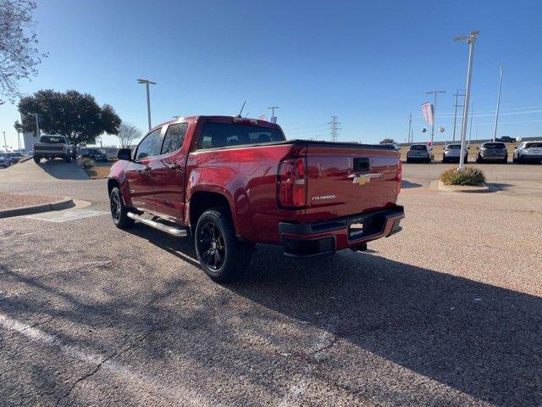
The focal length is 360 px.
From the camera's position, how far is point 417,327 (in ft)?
10.3

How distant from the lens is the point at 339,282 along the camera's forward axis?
4230mm

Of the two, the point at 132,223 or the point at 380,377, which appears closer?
the point at 380,377

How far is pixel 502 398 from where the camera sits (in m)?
2.24

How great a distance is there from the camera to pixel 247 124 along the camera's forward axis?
5227 millimetres

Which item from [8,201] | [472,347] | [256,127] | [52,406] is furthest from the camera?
[8,201]

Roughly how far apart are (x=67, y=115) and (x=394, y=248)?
53.5 m

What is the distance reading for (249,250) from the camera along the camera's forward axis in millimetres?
4020

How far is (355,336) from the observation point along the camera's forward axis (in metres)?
3.02

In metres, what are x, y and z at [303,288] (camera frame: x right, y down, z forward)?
(0.37, 0.96, 4.06)

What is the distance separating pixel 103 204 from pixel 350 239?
8.95 metres

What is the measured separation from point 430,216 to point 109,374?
7.53m

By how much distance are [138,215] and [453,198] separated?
931 cm

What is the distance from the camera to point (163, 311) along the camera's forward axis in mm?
3500

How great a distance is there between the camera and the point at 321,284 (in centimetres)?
419

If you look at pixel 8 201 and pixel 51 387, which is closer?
pixel 51 387

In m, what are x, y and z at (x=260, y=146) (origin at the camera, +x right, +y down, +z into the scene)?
(-0.10, -0.54, 3.43)

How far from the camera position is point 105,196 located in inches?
494

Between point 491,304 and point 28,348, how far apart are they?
13.7ft

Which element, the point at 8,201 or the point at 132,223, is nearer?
the point at 132,223

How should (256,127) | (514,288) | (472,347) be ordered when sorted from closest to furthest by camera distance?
(472,347), (514,288), (256,127)

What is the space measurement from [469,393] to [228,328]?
1860 mm

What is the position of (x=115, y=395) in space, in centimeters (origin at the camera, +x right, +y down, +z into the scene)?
(-100, 123, 231)
